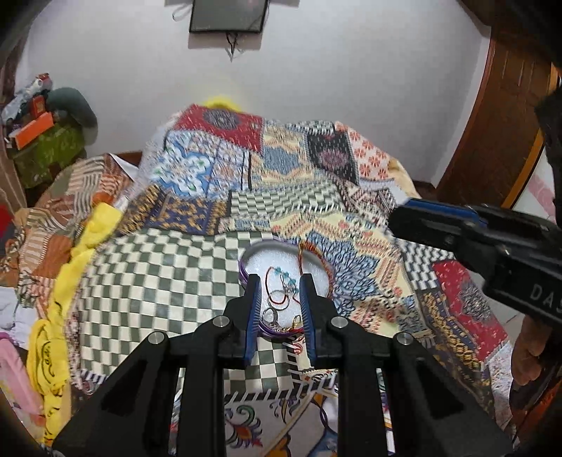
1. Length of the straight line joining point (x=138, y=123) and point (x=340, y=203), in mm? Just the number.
1383
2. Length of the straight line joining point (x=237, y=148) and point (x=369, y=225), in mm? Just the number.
362
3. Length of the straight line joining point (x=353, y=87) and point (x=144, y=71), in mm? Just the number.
1323
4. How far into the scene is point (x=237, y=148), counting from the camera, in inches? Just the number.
19.8
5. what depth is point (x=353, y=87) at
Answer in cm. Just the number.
114.5
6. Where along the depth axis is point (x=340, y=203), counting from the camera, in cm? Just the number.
37.1
